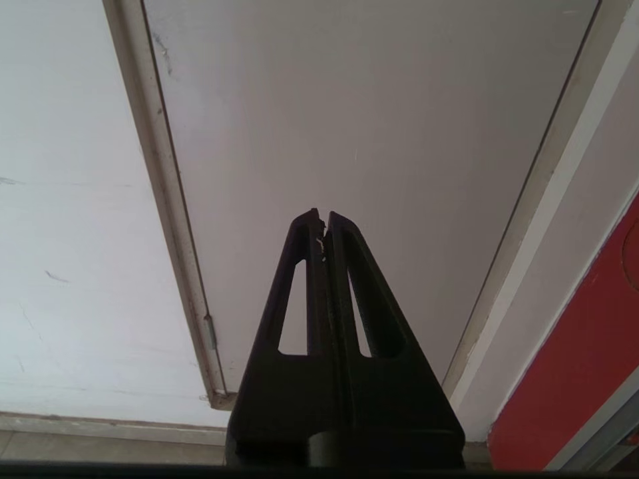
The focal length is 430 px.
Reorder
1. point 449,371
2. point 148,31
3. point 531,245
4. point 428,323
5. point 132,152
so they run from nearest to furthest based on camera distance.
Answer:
point 148,31, point 132,152, point 531,245, point 428,323, point 449,371

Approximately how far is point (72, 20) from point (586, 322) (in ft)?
2.66

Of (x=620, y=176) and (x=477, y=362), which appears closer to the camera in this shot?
(x=620, y=176)

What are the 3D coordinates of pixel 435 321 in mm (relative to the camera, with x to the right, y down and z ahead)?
(218, 156, 840)

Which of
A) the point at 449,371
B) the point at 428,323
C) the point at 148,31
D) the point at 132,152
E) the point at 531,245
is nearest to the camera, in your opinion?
the point at 148,31

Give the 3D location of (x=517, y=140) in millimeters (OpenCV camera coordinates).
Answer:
(262, -132, 598)

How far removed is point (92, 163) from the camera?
1.939 feet

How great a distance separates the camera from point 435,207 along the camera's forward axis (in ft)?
2.19

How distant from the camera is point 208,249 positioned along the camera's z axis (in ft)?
2.40

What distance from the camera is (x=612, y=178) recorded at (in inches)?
23.30

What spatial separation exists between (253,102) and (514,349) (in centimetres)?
64.8

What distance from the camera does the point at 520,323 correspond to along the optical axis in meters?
0.78

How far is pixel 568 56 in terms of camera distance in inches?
20.82

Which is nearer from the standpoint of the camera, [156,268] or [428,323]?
[156,268]

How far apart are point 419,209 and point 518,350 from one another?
1.216 ft

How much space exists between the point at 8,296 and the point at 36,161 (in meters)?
0.35

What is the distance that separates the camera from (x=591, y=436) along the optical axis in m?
0.67

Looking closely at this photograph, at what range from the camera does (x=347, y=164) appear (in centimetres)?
62.3

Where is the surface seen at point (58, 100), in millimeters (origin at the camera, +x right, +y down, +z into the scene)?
(-336, -180, 531)

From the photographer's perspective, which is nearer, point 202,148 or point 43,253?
point 202,148

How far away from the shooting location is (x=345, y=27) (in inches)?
19.97

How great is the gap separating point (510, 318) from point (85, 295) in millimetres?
768

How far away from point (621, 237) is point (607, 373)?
193 mm
